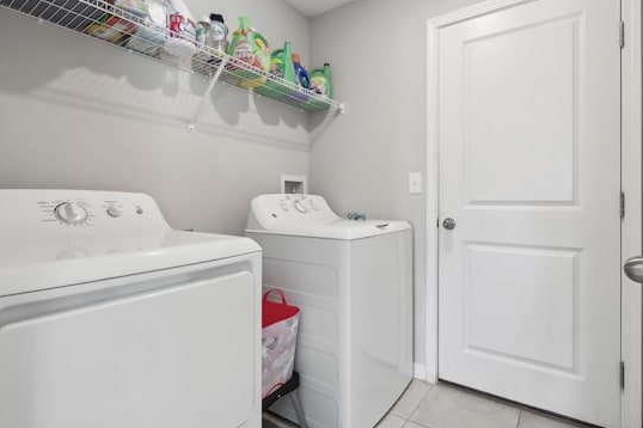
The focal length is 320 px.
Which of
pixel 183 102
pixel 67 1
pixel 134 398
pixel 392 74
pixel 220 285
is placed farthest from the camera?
pixel 392 74

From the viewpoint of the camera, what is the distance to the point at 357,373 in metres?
1.43

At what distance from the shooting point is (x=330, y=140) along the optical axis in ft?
7.54

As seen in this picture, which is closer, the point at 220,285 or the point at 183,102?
the point at 220,285

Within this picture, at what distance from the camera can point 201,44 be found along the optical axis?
145 centimetres

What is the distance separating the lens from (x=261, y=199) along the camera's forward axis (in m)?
1.73

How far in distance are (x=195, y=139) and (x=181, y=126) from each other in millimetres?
93

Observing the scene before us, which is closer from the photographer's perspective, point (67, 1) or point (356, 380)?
point (67, 1)

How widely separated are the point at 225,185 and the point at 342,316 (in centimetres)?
100

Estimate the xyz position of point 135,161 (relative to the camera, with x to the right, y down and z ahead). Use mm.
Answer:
(-831, -237, 1506)

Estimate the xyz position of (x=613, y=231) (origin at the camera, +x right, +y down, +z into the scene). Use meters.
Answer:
(1.33, 0.08, 1.37)

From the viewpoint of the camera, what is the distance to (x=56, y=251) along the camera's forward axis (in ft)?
2.59

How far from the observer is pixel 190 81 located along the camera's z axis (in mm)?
1697

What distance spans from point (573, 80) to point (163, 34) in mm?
1844

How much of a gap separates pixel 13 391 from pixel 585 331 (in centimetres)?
199

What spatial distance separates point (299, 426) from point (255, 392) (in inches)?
28.0

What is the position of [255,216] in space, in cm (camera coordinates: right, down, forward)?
(-34, 1, 169)

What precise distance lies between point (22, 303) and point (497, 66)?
2.03 m

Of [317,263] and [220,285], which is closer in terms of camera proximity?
[220,285]

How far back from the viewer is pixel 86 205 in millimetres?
1201

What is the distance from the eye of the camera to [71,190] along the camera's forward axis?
1.20m

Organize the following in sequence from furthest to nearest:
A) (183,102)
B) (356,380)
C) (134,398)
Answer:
(183,102), (356,380), (134,398)

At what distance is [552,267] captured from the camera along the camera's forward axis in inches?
59.9
